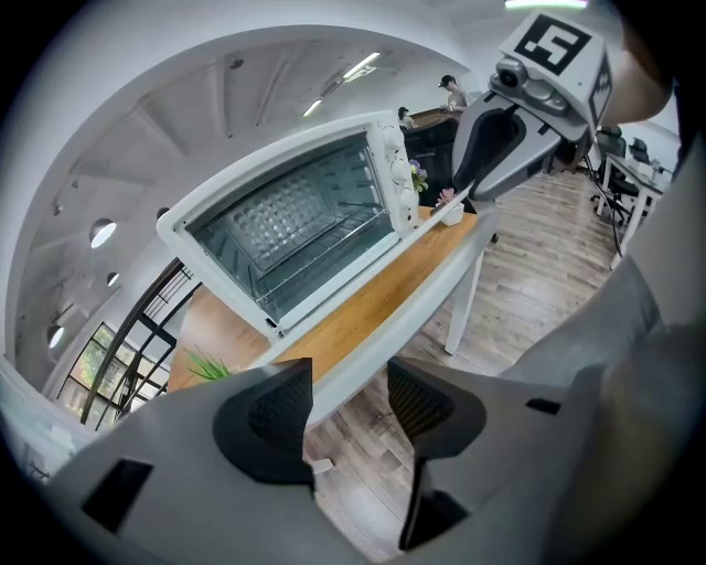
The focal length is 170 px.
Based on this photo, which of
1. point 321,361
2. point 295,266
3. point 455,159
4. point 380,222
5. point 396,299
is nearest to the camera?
point 455,159

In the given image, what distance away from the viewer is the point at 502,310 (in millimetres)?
812

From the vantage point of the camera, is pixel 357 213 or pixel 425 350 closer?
pixel 357 213

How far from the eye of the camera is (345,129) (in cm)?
20.1

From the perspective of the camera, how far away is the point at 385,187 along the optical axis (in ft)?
0.966

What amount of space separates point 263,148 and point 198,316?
70.3cm

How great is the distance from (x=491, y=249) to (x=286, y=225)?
4.997 feet

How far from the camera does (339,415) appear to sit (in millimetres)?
765

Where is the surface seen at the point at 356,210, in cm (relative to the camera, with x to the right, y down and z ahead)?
(1.6, -18.5, 42.3)

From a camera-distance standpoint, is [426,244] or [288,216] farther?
[288,216]

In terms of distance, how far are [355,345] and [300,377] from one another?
0.173 meters

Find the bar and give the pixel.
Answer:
[364,371]

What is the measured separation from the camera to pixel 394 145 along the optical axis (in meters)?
0.246

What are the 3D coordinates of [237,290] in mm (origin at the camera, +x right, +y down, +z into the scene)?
(-166, 17, 216)

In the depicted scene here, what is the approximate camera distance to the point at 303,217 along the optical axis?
46.4 cm

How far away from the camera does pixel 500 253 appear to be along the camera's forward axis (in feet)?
3.527

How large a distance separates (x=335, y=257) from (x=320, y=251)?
3.12 inches

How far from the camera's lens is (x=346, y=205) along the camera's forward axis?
446mm
